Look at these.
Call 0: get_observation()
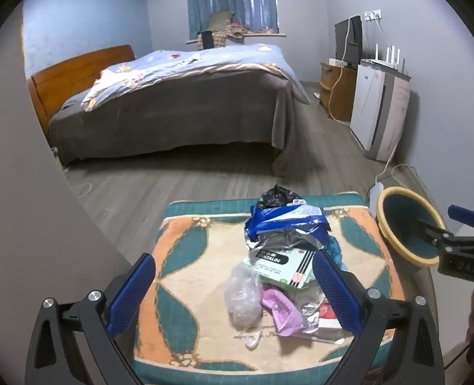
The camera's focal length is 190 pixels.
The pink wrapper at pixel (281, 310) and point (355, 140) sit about 1340 mm from each other.
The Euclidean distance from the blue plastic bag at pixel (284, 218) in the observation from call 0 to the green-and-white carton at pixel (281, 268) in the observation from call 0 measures 86 mm.
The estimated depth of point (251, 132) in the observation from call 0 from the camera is 850 mm.
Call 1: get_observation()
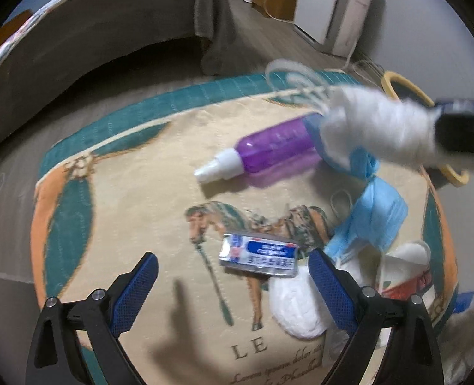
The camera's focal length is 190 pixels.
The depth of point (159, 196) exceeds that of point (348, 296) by 91 mm.
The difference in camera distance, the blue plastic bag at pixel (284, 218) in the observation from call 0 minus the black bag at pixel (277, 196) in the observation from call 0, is -106 mm.
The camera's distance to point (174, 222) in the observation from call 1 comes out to 148 mm.
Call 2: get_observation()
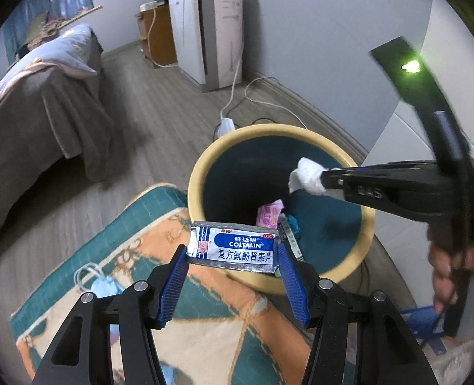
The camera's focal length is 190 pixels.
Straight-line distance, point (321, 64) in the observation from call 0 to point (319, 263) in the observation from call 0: 2055 mm.
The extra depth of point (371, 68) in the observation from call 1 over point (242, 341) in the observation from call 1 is 570 mm.
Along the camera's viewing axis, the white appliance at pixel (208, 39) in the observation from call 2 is 641 mm out.
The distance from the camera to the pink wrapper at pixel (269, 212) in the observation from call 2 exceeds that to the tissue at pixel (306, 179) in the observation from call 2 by 175 mm.
